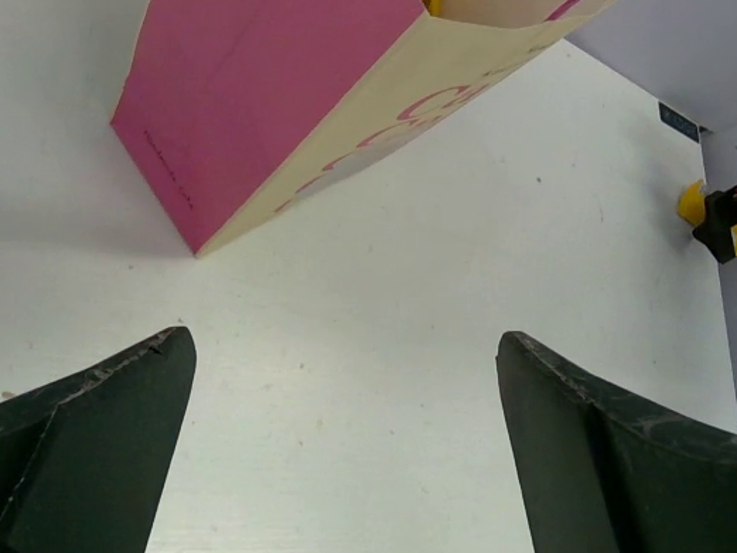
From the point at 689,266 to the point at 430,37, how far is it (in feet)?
2.381

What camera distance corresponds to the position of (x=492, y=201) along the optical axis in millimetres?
569

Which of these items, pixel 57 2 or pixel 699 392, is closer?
pixel 57 2

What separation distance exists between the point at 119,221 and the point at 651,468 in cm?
36.0

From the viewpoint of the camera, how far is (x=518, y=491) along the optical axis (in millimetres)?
505

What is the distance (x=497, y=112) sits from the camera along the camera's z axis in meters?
0.605

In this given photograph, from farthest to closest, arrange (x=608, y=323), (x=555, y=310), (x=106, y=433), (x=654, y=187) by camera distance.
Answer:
1. (x=654, y=187)
2. (x=608, y=323)
3. (x=555, y=310)
4. (x=106, y=433)

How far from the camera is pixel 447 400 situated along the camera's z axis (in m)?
0.482

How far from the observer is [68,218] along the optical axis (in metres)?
0.346

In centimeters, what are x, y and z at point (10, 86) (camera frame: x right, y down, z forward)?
(-22.5, -11.9, 34.3)

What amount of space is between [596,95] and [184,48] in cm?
61.1

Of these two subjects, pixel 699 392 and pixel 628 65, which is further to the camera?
pixel 628 65

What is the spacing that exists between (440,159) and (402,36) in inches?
14.55

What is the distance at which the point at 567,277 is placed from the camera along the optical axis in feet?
2.009

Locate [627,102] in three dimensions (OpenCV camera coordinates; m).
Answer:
(0.358, -0.241, 0.767)

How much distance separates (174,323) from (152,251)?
0.051 metres

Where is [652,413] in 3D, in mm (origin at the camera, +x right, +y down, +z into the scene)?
(46, 22, 89)

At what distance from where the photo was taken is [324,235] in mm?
449

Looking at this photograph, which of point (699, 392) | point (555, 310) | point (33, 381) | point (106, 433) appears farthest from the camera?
point (699, 392)

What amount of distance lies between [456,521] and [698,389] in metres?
0.434

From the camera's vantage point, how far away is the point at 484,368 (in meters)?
0.514

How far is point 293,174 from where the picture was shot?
11.16 inches

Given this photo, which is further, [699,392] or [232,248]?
[699,392]
